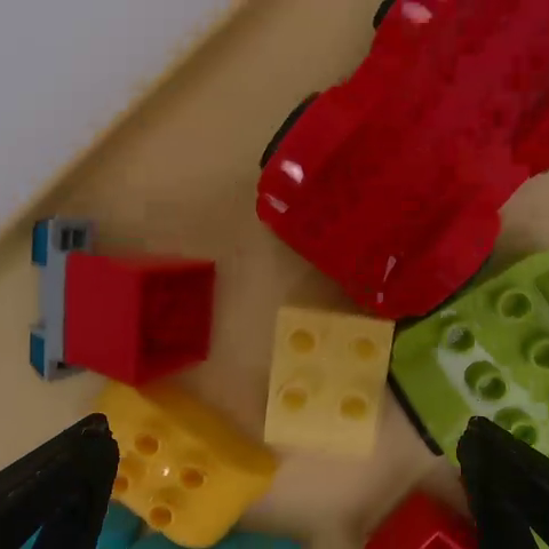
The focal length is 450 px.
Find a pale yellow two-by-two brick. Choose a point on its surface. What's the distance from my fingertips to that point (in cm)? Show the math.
Where the fingertips would meet: pixel (285, 440), depth ≈ 9.5 cm
Pale yellow two-by-two brick: pixel (328, 380), depth ≈ 12.8 cm
Ahead = object depth - fingertip depth = 12.8 - 9.5 = 3.3 cm
Right of the fingertips ≈ 1.3 cm
Down from the fingertips ≈ -0.6 cm
Total distance = sqrt(ahead^2 + right^2 + down^2) = sqrt(3.3^2 + 1.3^2 + (-0.6)^2) = 3.6 cm
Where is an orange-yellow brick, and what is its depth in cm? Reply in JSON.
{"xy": [185, 462], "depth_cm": 13.4}
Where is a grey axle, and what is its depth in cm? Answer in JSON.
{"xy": [55, 300], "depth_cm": 13.4}
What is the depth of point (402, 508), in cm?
14.9
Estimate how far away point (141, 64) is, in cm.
14.1
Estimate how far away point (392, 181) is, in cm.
11.6
